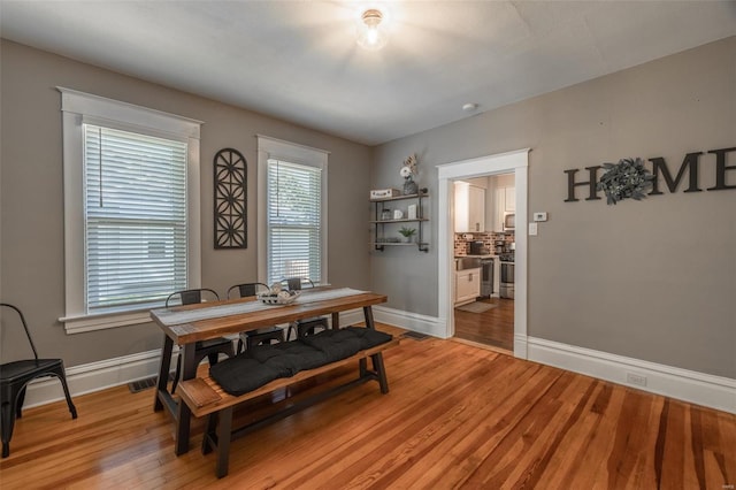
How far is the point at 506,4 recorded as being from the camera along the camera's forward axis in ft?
6.44

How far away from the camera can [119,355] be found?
2.77 metres

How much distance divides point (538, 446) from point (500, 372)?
1.10 m

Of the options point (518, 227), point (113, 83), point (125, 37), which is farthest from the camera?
point (518, 227)

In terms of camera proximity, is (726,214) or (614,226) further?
(614,226)

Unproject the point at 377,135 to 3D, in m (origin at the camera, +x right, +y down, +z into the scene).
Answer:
(0.14, -1.53, 4.45)

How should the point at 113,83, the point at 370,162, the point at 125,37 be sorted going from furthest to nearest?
the point at 370,162
the point at 113,83
the point at 125,37

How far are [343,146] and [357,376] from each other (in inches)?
123

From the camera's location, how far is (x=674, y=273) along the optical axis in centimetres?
254

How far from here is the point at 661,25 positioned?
7.13 feet

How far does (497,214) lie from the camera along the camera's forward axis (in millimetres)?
6816

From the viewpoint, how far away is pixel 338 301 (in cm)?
270

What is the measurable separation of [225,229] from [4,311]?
1693 millimetres

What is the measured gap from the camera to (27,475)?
171 cm

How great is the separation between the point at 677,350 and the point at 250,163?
4.30m

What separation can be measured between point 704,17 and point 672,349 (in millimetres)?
2380

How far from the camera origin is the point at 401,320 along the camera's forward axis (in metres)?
4.55

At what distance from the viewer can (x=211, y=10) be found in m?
2.01

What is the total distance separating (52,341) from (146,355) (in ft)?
2.17

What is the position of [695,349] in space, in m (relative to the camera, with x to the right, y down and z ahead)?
(2.53, 0.80, 2.46)

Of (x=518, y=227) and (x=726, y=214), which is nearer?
(x=726, y=214)

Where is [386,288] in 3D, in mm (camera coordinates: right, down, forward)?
(284, 646, 4777)
